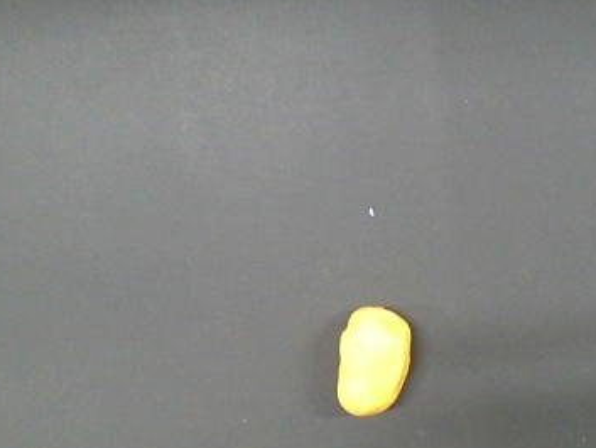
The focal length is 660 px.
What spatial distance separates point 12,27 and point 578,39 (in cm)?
47.3

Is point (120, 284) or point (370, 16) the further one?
point (120, 284)

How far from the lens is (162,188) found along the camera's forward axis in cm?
58.6

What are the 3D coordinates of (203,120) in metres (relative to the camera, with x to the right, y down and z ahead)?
(-0.079, -0.086, 0.578)

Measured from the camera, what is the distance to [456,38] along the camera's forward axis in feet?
1.800

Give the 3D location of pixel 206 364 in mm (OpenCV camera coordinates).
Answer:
(-82, 127, 592)

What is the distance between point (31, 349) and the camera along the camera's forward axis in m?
0.610

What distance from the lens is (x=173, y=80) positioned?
0.579m

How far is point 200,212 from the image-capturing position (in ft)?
1.914

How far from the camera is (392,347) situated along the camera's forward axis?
0.525 meters

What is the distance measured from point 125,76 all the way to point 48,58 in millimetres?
67

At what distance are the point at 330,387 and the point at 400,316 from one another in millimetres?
94

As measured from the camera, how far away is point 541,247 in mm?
550

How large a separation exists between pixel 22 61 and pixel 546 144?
0.448m

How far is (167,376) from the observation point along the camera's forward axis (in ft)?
1.958

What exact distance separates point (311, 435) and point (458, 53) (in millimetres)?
357

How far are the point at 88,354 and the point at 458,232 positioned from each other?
1.144 ft

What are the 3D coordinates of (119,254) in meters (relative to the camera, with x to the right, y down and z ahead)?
(-0.156, 0.028, 0.594)

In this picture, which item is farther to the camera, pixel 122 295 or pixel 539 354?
pixel 122 295

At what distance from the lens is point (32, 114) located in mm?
595
